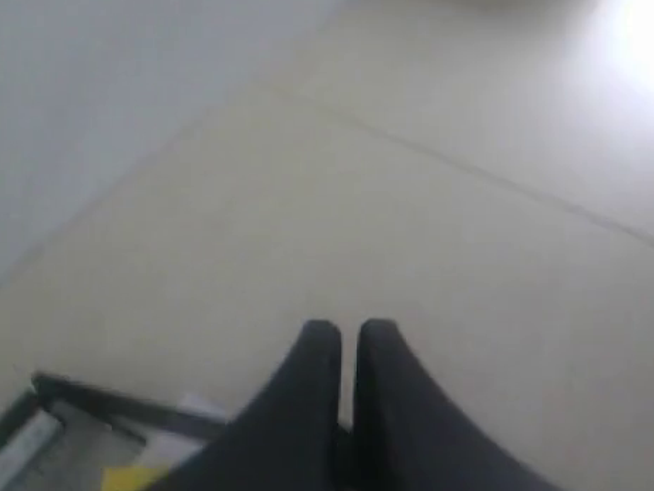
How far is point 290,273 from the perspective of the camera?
1.964 ft

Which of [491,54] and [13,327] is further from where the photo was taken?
[491,54]

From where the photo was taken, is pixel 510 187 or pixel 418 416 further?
pixel 510 187

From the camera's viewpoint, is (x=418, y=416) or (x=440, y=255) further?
(x=440, y=255)

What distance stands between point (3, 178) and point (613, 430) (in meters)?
0.488

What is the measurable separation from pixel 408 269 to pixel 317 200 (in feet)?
0.379

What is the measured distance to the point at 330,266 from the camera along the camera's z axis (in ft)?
1.974

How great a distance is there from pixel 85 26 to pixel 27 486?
330 millimetres

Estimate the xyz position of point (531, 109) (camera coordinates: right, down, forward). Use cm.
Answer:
(21.7, -14.4, 72.5)

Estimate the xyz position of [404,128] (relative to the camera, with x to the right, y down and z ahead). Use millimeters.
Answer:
(80, -122, 715)

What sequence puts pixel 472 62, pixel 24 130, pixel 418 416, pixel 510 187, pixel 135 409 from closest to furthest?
1. pixel 418 416
2. pixel 135 409
3. pixel 24 130
4. pixel 510 187
5. pixel 472 62

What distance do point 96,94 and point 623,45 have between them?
0.584 metres

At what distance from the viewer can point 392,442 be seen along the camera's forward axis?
0.077m

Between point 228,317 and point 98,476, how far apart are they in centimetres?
15.9

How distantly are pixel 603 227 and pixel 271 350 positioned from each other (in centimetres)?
31.4

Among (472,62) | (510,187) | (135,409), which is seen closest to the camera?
(135,409)

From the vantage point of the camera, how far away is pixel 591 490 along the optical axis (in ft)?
1.540

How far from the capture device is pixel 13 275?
1.975 feet

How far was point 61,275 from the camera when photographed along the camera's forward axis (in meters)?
0.605

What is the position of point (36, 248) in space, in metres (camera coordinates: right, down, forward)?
(-0.246, 0.002, 0.607)

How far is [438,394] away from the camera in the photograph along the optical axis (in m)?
0.087

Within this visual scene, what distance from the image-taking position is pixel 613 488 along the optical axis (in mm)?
469

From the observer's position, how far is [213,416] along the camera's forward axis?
51.7cm
